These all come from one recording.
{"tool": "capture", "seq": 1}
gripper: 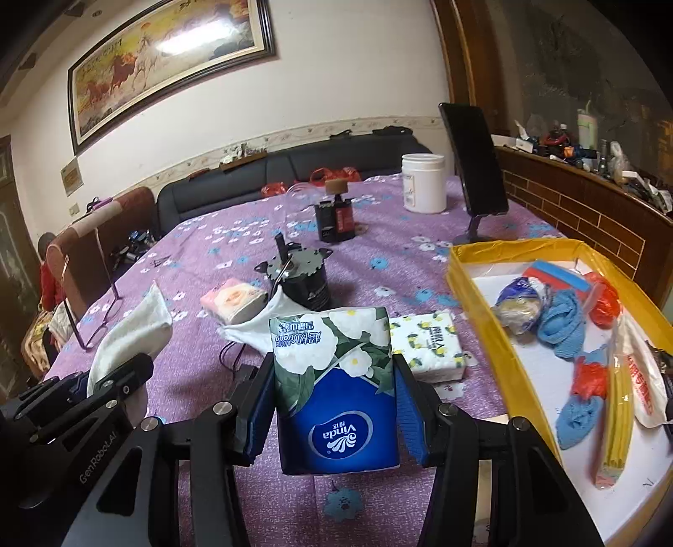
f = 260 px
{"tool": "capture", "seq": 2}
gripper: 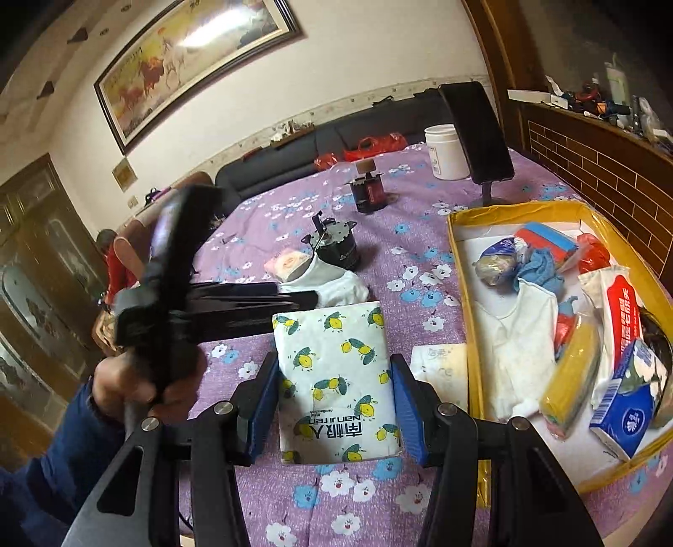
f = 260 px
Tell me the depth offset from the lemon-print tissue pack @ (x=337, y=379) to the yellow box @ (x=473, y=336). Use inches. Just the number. 2.3
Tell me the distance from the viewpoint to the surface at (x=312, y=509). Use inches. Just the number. 5.5
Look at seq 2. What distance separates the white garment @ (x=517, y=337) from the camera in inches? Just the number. 6.0
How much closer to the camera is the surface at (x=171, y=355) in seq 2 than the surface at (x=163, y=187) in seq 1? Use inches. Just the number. 50.5
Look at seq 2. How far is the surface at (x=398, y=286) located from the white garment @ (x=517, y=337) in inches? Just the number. 6.2
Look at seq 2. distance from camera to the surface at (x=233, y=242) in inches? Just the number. 23.0
